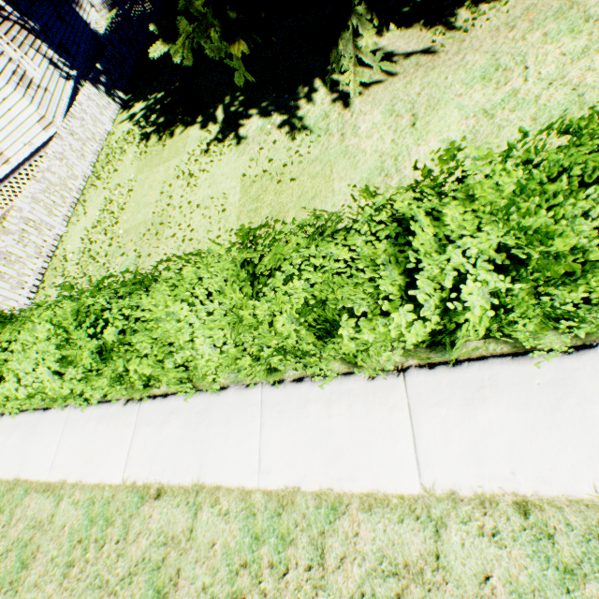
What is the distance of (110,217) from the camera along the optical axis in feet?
27.1

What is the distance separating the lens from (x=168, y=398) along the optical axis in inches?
178

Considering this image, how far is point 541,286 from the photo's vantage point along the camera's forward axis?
7.43 ft

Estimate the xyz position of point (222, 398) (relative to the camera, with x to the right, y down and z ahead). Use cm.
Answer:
(-106, 136, 411)

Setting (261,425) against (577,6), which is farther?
(577,6)

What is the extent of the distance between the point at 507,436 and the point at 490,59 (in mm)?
5627

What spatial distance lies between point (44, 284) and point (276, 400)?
826 centimetres

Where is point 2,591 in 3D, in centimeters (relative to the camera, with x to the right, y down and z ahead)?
(-426, 418, 430)

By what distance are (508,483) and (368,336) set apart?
192 centimetres

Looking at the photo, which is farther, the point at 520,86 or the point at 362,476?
the point at 520,86

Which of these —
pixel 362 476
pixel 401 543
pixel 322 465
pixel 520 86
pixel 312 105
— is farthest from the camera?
pixel 312 105

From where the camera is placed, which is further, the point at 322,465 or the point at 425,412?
the point at 322,465

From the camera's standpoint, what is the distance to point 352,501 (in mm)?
2951

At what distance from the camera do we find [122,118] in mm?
11625

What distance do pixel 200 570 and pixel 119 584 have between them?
1.22 m

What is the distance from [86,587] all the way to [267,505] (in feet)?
8.99

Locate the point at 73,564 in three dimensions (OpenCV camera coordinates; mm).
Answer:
(-3007, 3530, 3984)

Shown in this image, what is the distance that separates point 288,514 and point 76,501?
351 centimetres

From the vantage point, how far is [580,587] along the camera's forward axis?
2141 millimetres

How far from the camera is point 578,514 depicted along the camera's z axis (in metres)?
2.29

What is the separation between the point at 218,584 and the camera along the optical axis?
3.14 m

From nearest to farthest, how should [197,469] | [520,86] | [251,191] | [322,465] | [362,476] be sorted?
[362,476], [322,465], [197,469], [520,86], [251,191]

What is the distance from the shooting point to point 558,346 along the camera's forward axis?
2623mm
